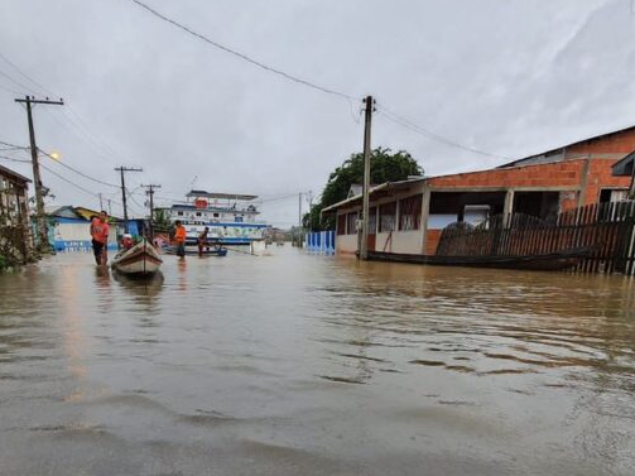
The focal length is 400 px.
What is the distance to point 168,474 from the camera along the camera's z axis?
132 centimetres

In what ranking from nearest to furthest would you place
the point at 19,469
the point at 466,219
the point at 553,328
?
the point at 19,469 → the point at 553,328 → the point at 466,219

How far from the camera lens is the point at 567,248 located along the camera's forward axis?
10.6 m

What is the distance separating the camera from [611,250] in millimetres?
9544

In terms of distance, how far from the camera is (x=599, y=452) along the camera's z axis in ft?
5.36

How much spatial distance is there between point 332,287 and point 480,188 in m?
10.3

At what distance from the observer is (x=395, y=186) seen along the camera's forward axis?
17354 millimetres

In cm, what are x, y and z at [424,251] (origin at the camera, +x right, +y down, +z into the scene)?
(391, 58, 1568)

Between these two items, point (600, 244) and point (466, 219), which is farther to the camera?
point (466, 219)

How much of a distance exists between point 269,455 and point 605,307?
200 inches

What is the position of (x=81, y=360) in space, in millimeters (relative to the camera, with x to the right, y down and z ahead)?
(-1672, 861, 2583)

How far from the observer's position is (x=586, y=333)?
3695mm

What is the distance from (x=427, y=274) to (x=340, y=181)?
1206 inches

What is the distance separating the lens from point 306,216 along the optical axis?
2504 inches

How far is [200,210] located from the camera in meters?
64.9

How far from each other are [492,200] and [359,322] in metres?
17.2

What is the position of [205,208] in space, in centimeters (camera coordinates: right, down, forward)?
(-1949, -477, 6551)

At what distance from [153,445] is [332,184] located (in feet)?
134

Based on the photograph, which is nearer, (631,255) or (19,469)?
(19,469)

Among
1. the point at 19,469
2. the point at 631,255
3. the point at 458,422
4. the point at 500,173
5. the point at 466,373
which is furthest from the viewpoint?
the point at 500,173

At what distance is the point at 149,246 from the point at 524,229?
33.0 feet

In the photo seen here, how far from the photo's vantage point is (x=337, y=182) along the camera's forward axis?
40.8 metres

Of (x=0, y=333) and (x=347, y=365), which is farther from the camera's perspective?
(x=0, y=333)
